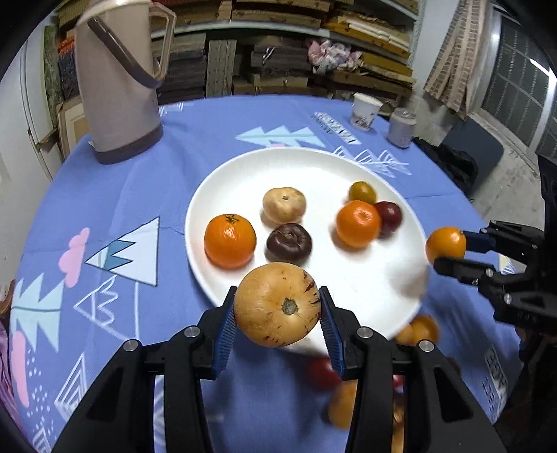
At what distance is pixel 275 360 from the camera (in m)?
0.15

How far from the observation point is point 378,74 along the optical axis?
1.02m

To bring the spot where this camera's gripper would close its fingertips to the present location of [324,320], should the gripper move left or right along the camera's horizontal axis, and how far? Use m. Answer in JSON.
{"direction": "right", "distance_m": 0.023}

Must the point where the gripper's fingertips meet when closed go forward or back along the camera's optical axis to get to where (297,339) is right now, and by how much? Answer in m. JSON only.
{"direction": "back", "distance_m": 0.035}

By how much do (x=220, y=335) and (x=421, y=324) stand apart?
178 millimetres

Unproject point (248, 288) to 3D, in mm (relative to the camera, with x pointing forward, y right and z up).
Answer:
(96, -14, -23)

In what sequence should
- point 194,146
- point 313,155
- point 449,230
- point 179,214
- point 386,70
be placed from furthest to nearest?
1. point 386,70
2. point 194,146
3. point 313,155
4. point 179,214
5. point 449,230

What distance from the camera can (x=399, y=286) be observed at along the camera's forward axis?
189 mm

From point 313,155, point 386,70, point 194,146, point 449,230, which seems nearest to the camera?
point 449,230

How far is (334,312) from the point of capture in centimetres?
9.1

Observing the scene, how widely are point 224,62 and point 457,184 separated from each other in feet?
4.77

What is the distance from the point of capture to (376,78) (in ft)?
3.45

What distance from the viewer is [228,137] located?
1.156 feet

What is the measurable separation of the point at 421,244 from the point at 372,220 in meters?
0.07

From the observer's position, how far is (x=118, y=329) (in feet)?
0.47

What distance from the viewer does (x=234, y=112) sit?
431 millimetres

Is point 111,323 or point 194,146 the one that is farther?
point 194,146

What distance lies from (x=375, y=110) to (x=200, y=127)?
0.40 m

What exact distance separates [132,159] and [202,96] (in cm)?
106.7

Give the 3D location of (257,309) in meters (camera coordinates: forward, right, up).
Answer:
(0.090, -0.010, -0.032)

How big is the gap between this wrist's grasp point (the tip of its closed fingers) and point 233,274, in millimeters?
66

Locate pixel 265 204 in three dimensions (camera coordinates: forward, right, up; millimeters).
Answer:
(211, -14, 33)

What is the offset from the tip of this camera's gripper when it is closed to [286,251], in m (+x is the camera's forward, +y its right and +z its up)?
(0.055, 0.007, 0.023)

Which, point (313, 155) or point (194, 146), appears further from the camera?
point (194, 146)

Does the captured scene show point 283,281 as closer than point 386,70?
Yes

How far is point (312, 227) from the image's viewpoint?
0.760 feet

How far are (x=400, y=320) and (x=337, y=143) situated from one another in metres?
0.35
